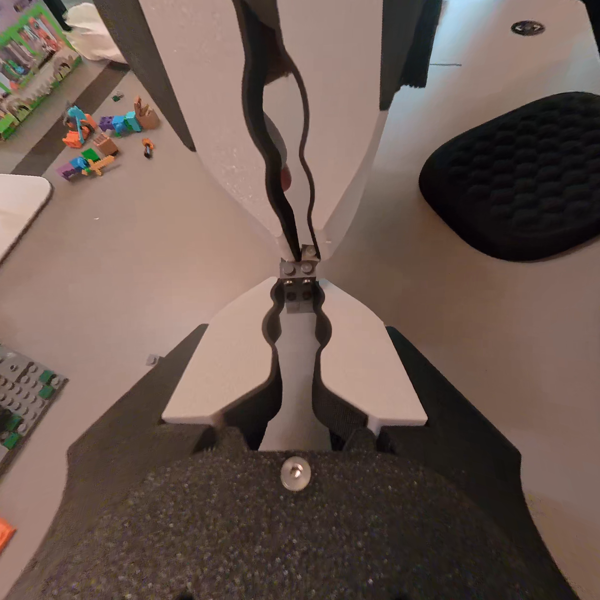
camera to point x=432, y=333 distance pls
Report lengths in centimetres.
17.2

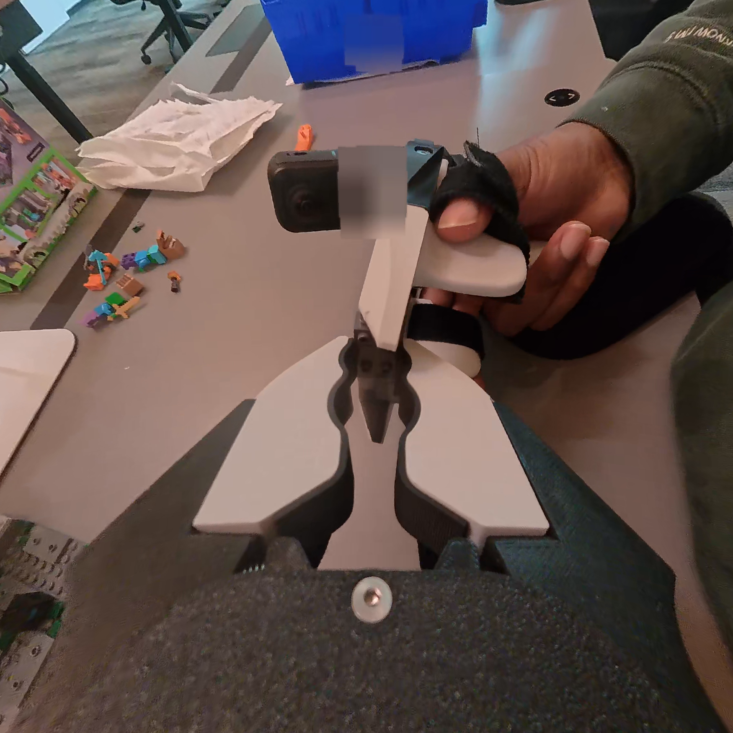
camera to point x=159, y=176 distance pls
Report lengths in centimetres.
43.2

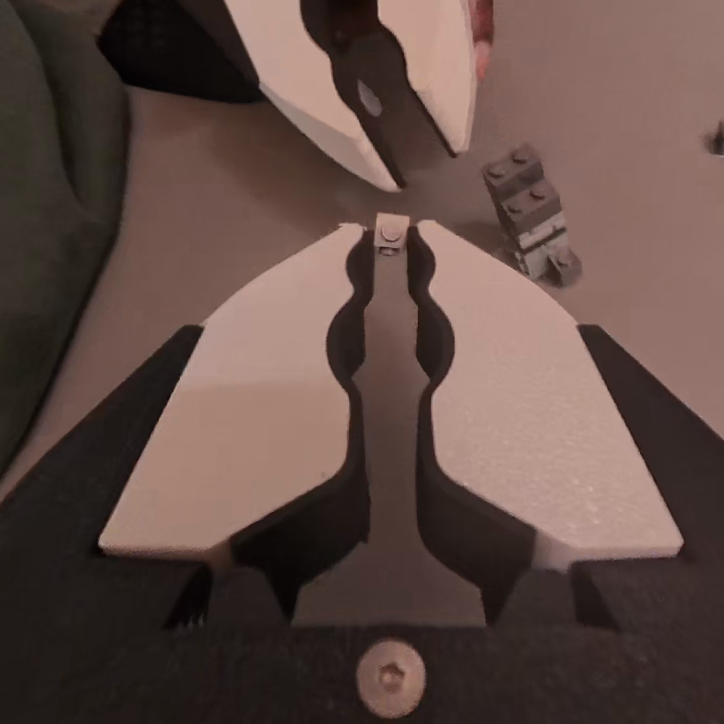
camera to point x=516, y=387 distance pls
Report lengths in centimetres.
8.4

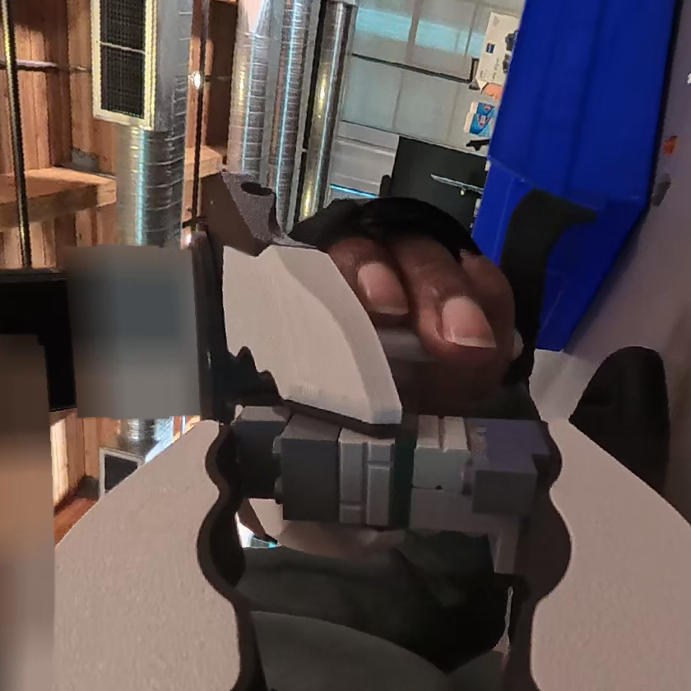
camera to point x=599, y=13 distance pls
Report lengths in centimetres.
48.5

